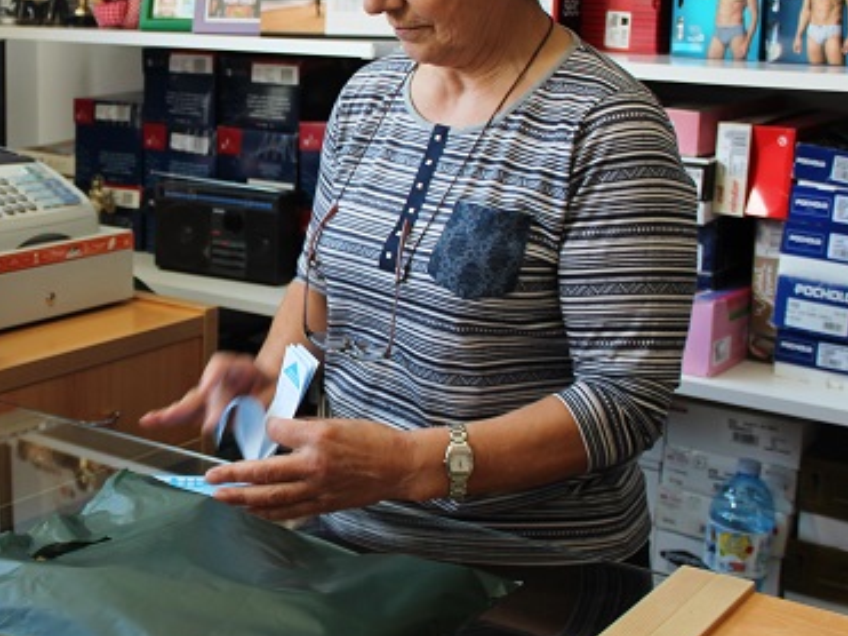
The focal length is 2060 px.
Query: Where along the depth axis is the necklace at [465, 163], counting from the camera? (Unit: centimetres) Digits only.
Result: 170.1
